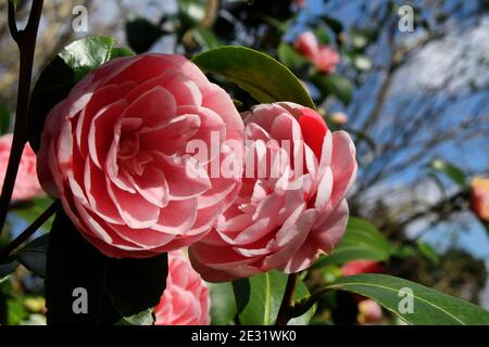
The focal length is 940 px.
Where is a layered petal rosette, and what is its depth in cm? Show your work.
Pixel: (140, 155)
Edge pixels: (105, 253), (173, 55)
Size in pixels = sqrt((173 - 105)**2 + (253 - 55)**2) = 209 px
True size ~ 8.5 cm
Depth = focal length * true size / size in pixels = 940 * 8.5 / 209 = 38.2 cm
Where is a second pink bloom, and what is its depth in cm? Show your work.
Pixel: (284, 197)
Edge pixels: (236, 278), (325, 124)
Size in pixels = sqrt((325 - 236)**2 + (278 - 124)**2) = 178 px
True size ~ 7.5 cm
Depth = focal length * true size / size in pixels = 940 * 7.5 / 178 = 39.6 cm
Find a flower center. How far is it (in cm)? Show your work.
Pixel: (132, 148)
Edge pixels: (127, 118), (135, 174)
Size in pixels = sqrt((135 - 127)**2 + (174 - 118)**2) = 57 px
True size ~ 2.3 cm
Depth = focal length * true size / size in pixels = 940 * 2.3 / 57 = 37.9 cm
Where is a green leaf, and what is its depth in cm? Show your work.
Pixel: (97, 279)
Edge pixels: (47, 265), (160, 297)
Size in pixels = sqrt((160 - 47)**2 + (297 - 265)**2) = 117 px
True size ~ 5.1 cm
Depth = focal length * true size / size in pixels = 940 * 5.1 / 117 = 41.0 cm
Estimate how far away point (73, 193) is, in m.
0.363
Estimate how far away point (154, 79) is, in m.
0.386
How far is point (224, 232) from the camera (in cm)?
39.1
